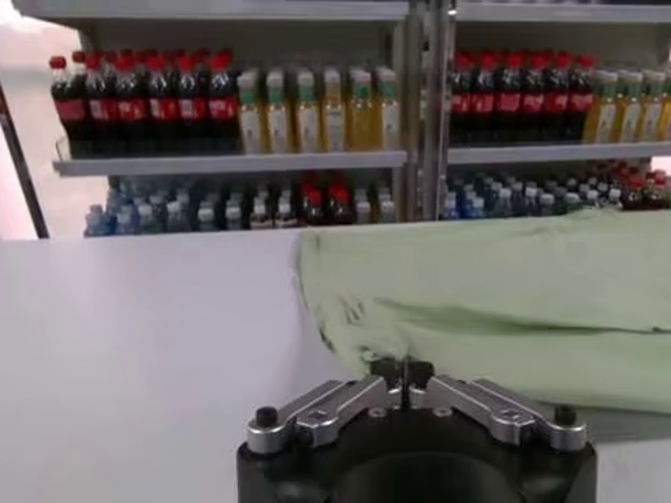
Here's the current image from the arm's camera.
Operator: closer to camera: the shirt at 565,295 or the surface at 185,131?
Robot: the shirt at 565,295
Operator: Work out how far the surface at 104,313 is from the camera's viewpoint. Round it. Spell it out.
Robot: thirty-eight centimetres
Operator: Tell me the distance between the camera and the surface at 444,153. Round it. Spell it out.
Robot: one hundred fourteen centimetres
